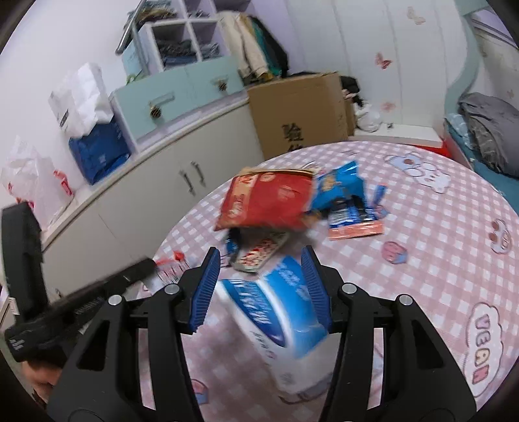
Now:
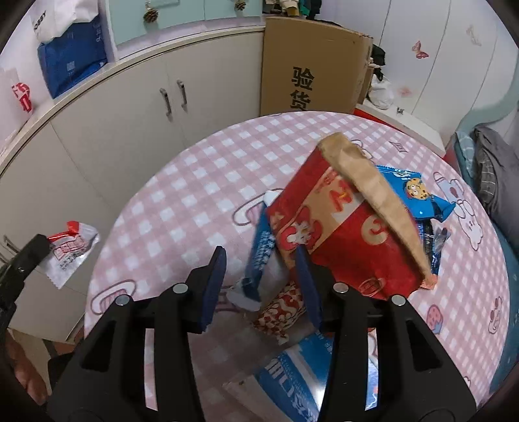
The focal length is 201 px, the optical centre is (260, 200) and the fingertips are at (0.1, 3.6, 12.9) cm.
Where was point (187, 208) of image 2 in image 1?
[197, 242]
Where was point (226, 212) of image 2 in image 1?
[220, 240]
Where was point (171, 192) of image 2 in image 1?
[188, 236]
